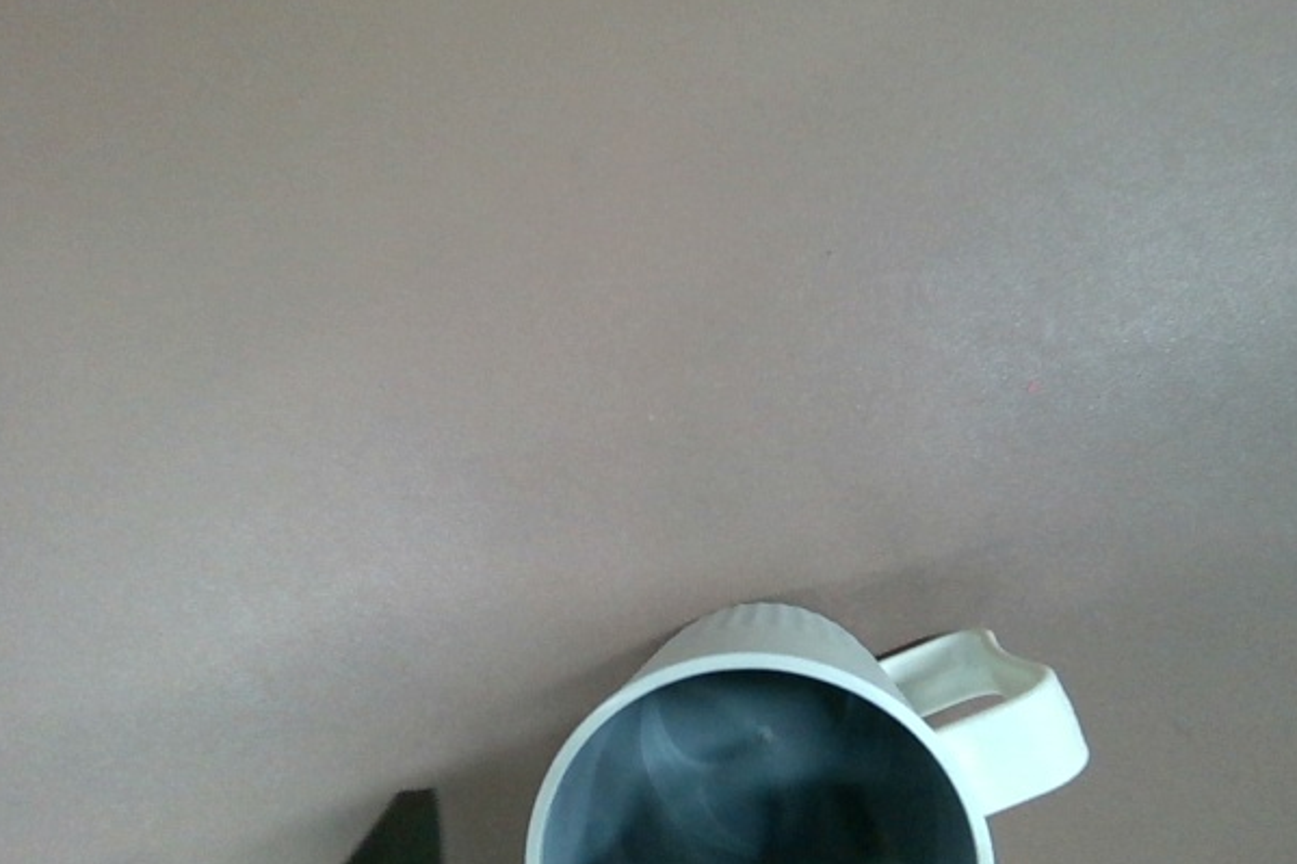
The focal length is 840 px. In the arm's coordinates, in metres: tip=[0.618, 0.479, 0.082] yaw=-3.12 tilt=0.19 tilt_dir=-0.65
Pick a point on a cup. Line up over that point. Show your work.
Cup: at (717, 821)
Going straight down, the gripper lands at: (670, 749)
Offset right in the picture ≈ 0.013 m
Offset up in the picture ≈ -0.016 m
Picture right, in the arm's axes = (cos(yaw), sin(yaw)) = (cos(-3.12), sin(-3.12)) = (-1.000, -0.022)
Picture up, in the arm's axes = (-sin(yaw), cos(yaw)) = (0.022, -1.000)
Move = offset right × picture right + offset up × picture up = 0.013 × (-1.000, -0.022) + (-0.016) × (0.022, -1.000) = (-0.013, 0.016) m
Goal = tip + move = (0.618, 0.479) + (-0.013, 0.016) = (0.605, 0.495) m
Length of the move = √((-0.013)² + 0.016²) = 0.021 m
Lined up already (within 0.02 m)? 0.021 ≥ 0.02, so no
